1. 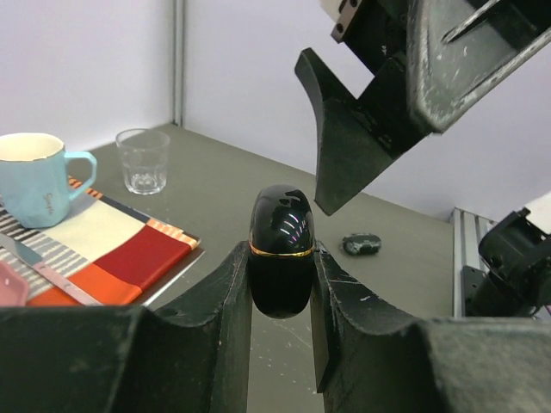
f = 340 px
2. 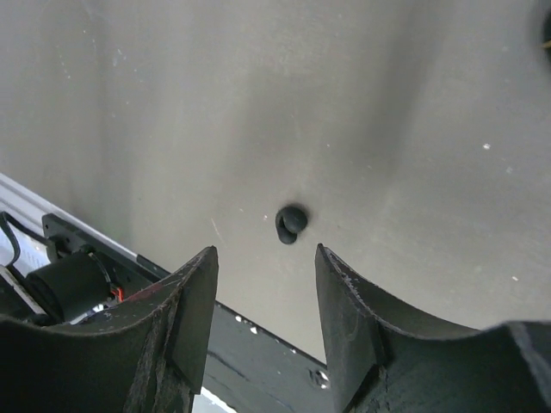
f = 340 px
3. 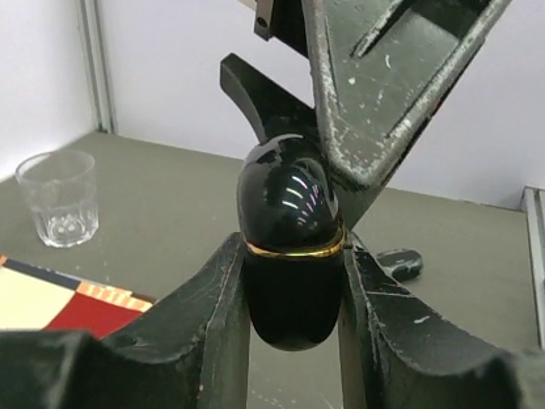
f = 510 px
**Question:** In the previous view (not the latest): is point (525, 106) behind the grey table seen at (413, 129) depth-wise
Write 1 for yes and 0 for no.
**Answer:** 0

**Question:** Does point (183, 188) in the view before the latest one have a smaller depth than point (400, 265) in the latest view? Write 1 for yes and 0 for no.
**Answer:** 1

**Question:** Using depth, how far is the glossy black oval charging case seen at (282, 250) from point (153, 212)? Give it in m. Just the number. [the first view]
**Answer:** 0.47

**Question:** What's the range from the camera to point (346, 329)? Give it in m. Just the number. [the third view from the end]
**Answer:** 0.06

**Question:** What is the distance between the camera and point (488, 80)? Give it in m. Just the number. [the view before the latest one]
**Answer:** 0.16

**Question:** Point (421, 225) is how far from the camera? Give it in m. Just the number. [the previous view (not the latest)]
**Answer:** 0.19

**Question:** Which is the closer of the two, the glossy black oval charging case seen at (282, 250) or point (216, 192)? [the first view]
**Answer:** glossy black oval charging case seen at (282, 250)

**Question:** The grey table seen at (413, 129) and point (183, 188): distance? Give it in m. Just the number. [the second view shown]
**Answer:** 0.18

